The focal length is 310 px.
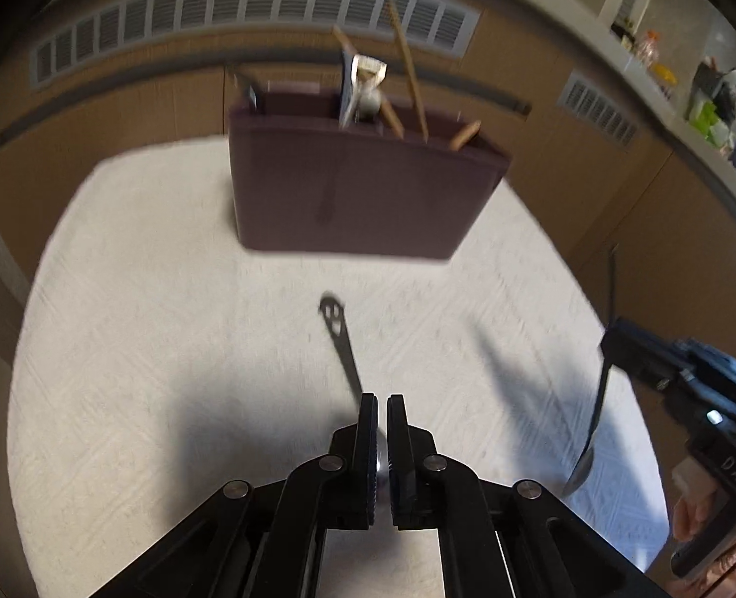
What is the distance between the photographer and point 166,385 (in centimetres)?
14.4

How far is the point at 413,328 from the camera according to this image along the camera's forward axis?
0.206 metres

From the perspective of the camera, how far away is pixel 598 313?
671 mm

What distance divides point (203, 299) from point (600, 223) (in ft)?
2.877

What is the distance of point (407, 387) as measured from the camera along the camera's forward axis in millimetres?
179

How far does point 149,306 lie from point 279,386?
10.9cm

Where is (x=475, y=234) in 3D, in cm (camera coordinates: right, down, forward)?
(10.8, -6.7, 29.2)

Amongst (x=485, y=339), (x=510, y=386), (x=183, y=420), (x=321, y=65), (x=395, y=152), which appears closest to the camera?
(x=183, y=420)

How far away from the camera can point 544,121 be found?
389 mm

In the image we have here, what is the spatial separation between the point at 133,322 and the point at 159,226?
0.311 ft

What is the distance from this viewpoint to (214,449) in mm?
131

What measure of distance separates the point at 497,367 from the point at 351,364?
0.347 ft

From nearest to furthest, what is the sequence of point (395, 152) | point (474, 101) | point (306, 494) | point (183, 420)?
point (306, 494) → point (183, 420) → point (395, 152) → point (474, 101)

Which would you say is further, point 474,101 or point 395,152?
point 474,101

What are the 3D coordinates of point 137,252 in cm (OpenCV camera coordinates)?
(-18.3, -4.0, 19.1)

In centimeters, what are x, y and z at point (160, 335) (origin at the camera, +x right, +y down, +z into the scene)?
(-13.1, 2.0, 16.0)

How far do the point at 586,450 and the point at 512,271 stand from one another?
0.182 m

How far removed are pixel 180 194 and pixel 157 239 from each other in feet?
0.206

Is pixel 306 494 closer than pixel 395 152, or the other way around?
pixel 306 494

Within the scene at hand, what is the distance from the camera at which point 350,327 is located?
196mm

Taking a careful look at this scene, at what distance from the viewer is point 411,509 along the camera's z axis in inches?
2.50

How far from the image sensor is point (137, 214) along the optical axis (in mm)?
214

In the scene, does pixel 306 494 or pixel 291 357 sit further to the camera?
pixel 291 357
